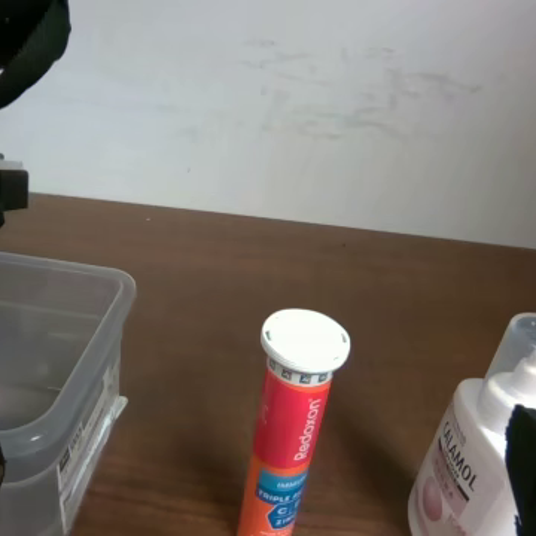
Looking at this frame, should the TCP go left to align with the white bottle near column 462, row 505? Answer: No.
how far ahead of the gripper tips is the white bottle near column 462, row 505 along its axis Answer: The approach depth from the fingertips to the white bottle near column 462, row 505 is about 8.2 centimetres.
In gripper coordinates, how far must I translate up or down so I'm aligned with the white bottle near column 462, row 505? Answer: The gripper's vertical error to the white bottle near column 462, row 505, expressed in its own frame, is 11.8 centimetres down.
